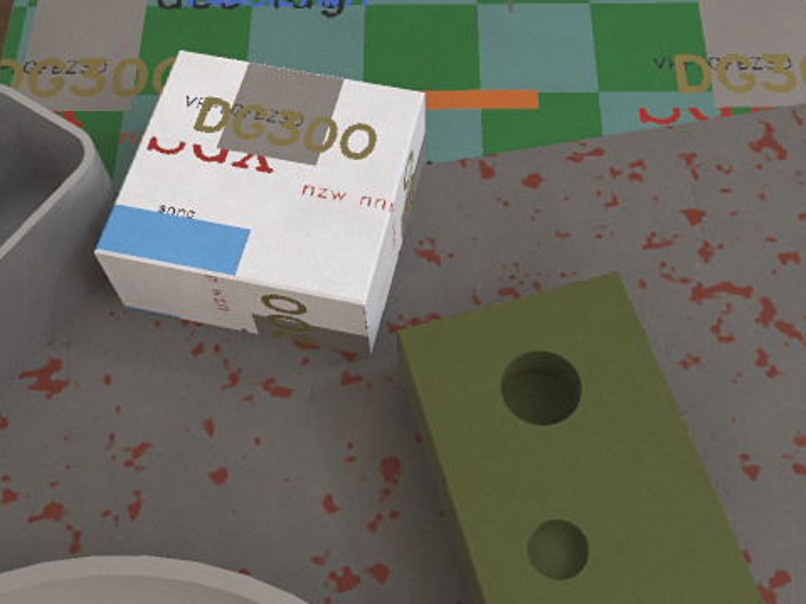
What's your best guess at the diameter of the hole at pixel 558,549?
1.4 centimeters.

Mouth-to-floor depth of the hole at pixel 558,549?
0.5 centimeters.

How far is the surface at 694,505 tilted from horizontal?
0 deg.

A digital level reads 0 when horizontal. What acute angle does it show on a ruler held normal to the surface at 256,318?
0 deg.

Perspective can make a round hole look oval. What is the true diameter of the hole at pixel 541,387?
2.0 centimeters.

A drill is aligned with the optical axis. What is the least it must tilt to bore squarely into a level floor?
29 deg.

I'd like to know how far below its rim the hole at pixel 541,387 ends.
1.4 centimeters.

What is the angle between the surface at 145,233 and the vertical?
90 deg.

